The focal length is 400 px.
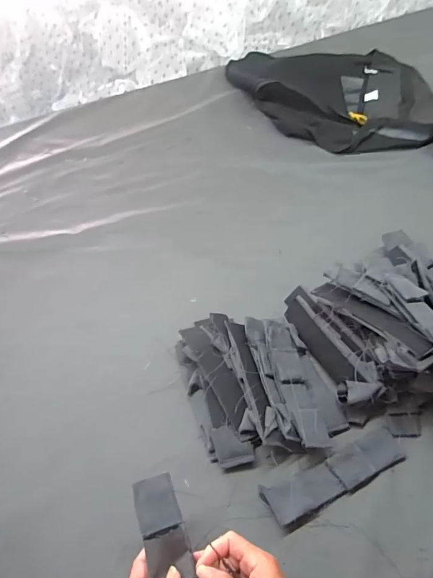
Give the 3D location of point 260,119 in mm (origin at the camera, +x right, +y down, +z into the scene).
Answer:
(106, -417, 1068)

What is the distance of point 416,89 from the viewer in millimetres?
1207

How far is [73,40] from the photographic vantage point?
1.637 meters

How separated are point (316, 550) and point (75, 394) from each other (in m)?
0.382

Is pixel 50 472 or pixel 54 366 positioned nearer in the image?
pixel 50 472

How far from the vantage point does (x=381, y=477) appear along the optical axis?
0.511 meters

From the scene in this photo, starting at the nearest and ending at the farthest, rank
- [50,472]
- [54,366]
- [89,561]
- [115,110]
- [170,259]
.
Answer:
[89,561]
[50,472]
[54,366]
[170,259]
[115,110]

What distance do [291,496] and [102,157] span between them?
829 mm

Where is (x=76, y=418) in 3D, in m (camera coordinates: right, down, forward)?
(-0.201, 0.187, 0.541)

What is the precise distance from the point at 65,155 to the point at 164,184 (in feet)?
0.885

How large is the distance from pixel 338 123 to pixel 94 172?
1.967 feet

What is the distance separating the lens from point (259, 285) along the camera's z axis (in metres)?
0.731

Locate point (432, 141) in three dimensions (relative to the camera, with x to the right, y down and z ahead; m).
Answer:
(0.498, -0.334, 1.012)

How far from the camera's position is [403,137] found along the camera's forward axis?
1.023m

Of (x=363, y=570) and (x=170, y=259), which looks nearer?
(x=363, y=570)

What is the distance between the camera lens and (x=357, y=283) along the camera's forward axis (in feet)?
1.942

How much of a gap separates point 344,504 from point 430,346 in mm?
228

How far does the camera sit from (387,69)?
1.259 metres

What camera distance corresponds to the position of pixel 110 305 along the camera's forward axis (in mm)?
651

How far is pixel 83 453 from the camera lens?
1.684ft

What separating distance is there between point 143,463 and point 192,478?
7.0 cm

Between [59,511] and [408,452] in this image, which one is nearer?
[59,511]

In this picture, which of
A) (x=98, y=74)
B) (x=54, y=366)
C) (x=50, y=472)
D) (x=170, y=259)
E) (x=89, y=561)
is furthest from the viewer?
(x=98, y=74)
